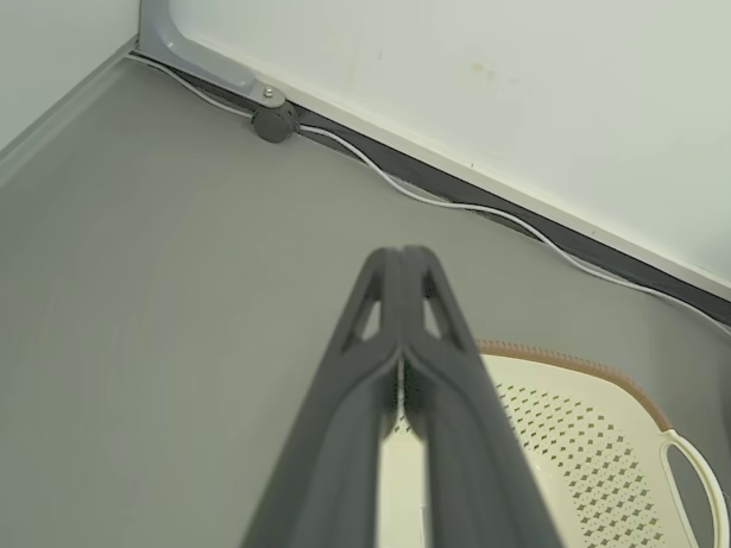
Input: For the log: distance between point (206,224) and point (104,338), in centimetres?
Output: 16.2 centimetres
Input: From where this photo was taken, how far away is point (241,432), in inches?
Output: I'd say 19.7 inches.
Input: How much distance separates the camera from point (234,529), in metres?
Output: Somewhere near 0.455 metres.
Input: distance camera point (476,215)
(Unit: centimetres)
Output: About 76.9 centimetres.
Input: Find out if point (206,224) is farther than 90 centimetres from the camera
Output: No
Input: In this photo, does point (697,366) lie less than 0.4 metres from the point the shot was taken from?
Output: No
